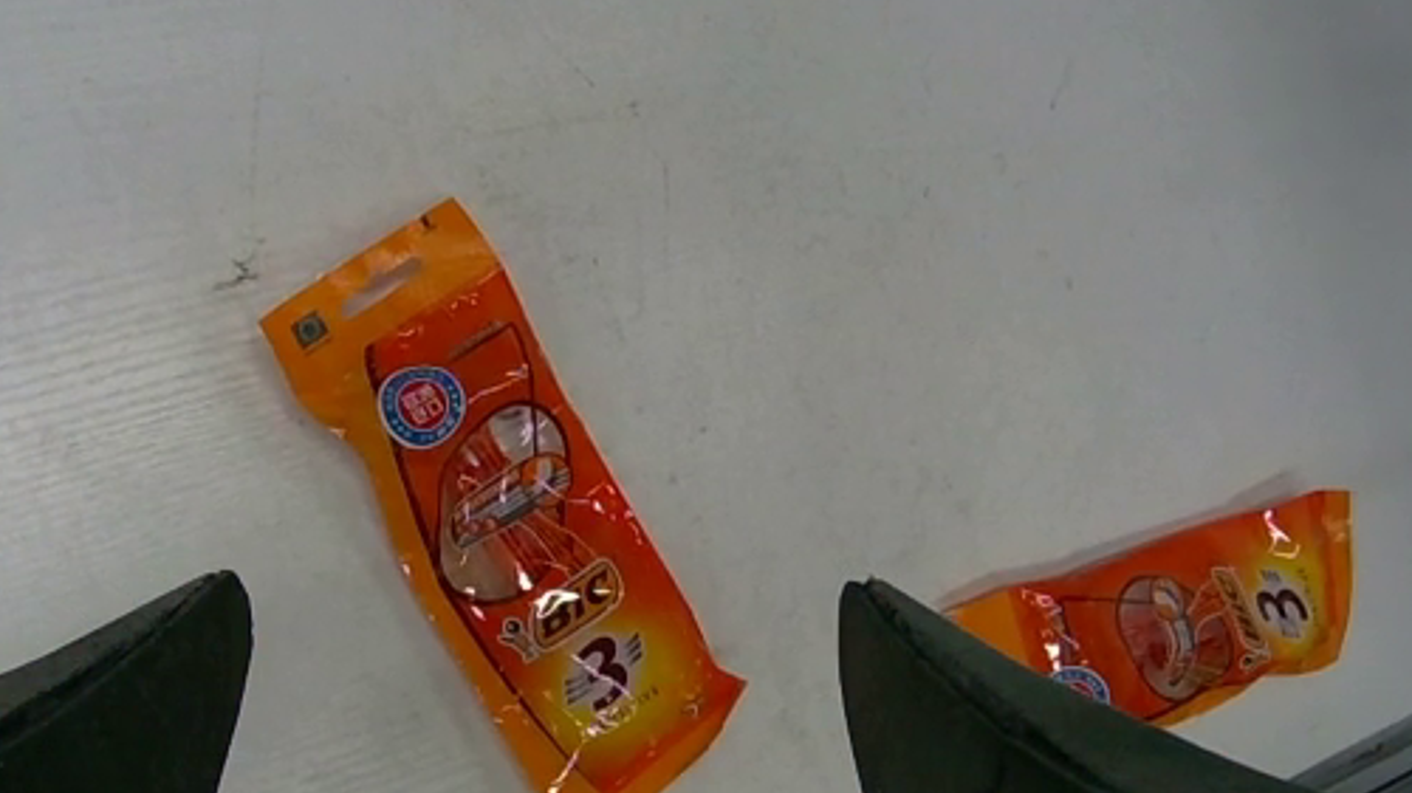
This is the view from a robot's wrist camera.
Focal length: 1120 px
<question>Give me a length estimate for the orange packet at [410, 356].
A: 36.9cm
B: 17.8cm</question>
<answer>B</answer>
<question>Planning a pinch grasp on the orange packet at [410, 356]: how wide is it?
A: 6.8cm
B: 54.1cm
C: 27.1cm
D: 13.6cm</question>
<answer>A</answer>
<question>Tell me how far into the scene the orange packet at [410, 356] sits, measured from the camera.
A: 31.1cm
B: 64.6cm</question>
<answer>A</answer>
